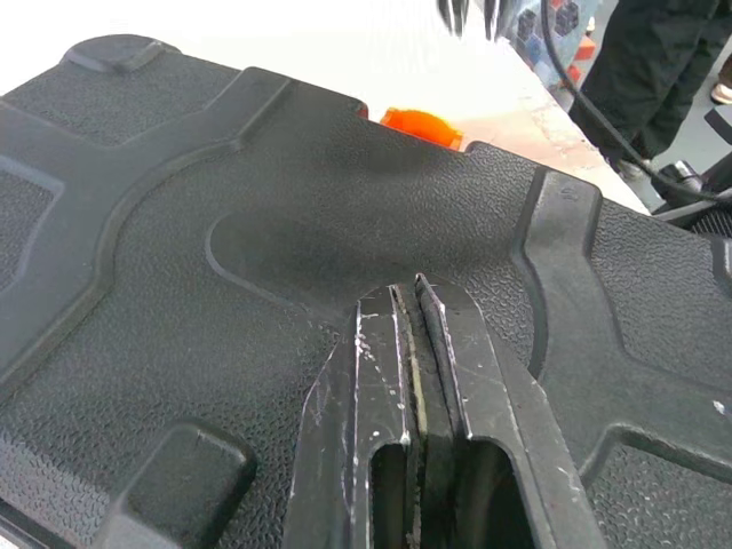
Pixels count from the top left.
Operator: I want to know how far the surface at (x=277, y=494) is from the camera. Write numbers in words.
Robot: Eight centimetres
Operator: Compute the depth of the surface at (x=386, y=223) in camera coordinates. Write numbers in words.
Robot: Fourteen centimetres
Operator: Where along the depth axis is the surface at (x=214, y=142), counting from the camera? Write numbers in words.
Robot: Sixteen centimetres
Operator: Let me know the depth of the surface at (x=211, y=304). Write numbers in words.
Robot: Twelve centimetres
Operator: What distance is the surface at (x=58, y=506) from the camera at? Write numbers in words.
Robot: Eight centimetres
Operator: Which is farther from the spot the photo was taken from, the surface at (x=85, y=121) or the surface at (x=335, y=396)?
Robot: The surface at (x=85, y=121)
